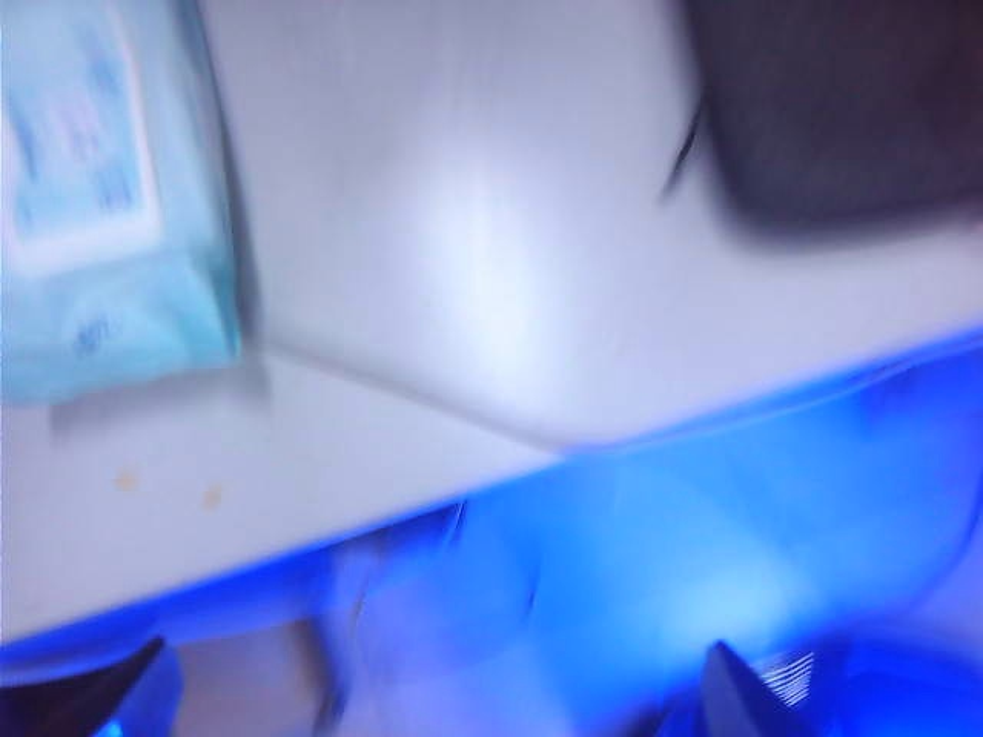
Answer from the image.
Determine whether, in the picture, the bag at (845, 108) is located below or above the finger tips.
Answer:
Above.
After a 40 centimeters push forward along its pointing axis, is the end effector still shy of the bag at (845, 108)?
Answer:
No.
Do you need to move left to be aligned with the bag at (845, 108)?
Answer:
No.
